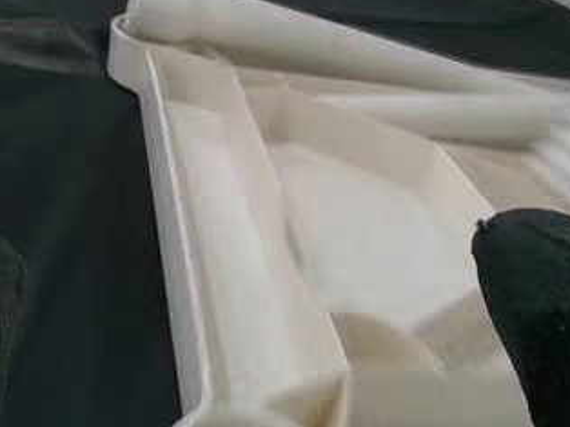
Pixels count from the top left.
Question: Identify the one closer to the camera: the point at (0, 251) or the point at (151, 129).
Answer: point at (0, 251)

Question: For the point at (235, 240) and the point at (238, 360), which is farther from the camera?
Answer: point at (235, 240)

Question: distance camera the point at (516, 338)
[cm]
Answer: 9.2

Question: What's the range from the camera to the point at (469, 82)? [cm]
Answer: 46.0

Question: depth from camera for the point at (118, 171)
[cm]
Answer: 37.0

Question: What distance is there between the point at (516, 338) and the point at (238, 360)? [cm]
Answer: 15.6

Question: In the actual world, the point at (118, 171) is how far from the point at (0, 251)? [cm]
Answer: 28.5

